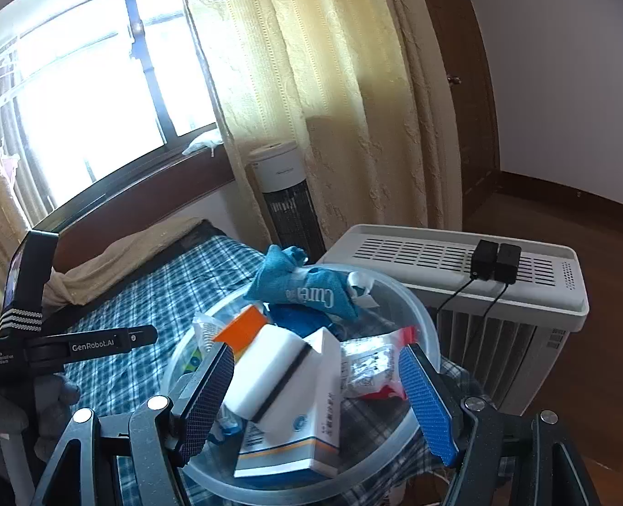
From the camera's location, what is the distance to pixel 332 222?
88.0 cm

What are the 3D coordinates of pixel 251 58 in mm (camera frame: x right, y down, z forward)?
(-148, -486, 569)

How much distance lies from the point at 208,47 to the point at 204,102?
0.245m

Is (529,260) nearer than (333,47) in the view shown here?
Yes

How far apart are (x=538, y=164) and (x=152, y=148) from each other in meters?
2.476

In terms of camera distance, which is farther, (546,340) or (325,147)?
(325,147)

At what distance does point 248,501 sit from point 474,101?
2.118m

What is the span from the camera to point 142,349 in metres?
0.295

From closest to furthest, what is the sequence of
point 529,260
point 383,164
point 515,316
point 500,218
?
point 515,316, point 529,260, point 383,164, point 500,218

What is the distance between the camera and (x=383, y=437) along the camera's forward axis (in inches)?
5.85

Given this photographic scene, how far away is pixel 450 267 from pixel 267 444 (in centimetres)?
44.6

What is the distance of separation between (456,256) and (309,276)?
1.242 ft

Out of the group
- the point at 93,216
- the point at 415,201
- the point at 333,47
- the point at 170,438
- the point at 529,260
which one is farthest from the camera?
the point at 415,201

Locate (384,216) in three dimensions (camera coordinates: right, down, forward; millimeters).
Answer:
(253, -130, 956)

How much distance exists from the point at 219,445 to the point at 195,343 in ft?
0.362

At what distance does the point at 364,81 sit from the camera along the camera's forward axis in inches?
28.90

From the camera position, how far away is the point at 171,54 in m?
0.589

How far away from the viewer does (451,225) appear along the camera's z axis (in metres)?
1.190

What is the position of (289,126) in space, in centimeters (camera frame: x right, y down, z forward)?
(-5.6, -31.8, 65.8)

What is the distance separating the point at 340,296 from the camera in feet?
0.726

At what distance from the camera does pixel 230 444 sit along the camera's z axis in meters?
0.156

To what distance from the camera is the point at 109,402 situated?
22.9 centimetres

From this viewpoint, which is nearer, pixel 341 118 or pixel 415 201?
pixel 341 118
